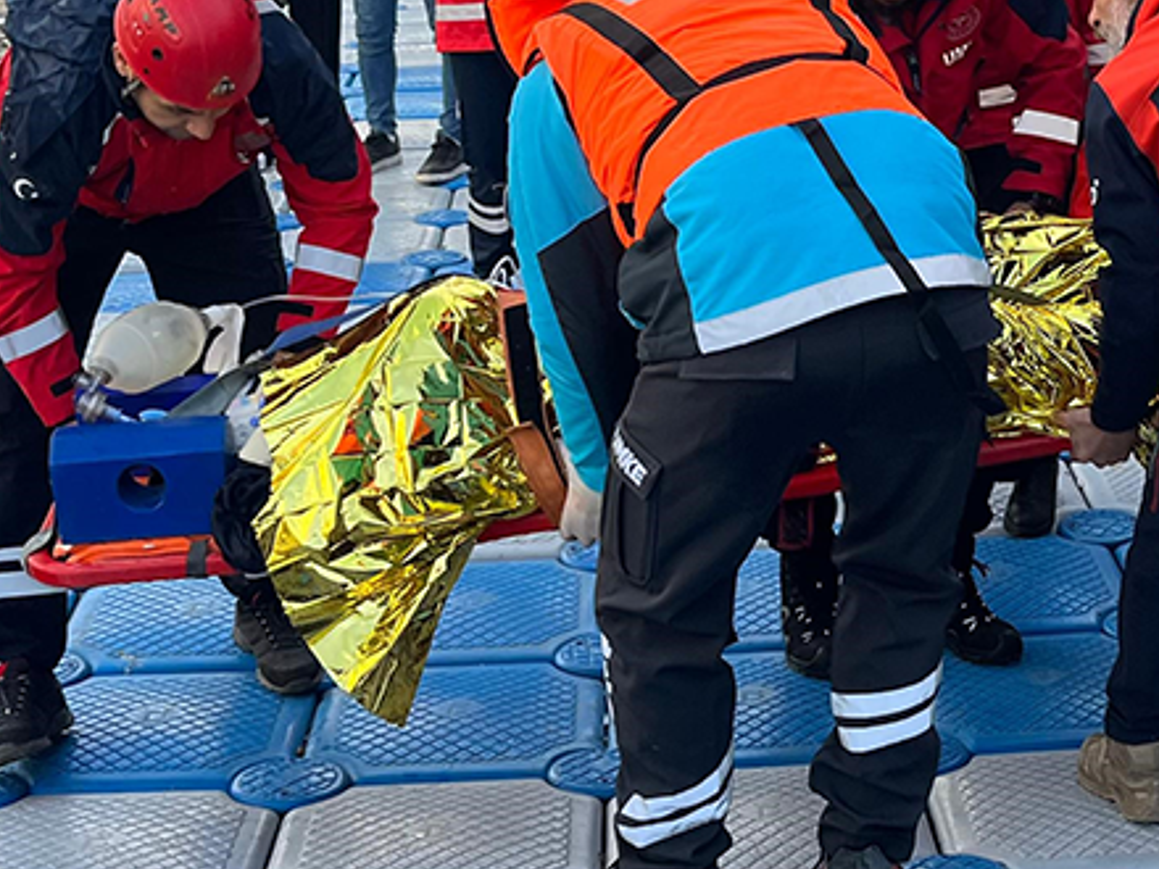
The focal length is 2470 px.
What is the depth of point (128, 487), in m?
4.699
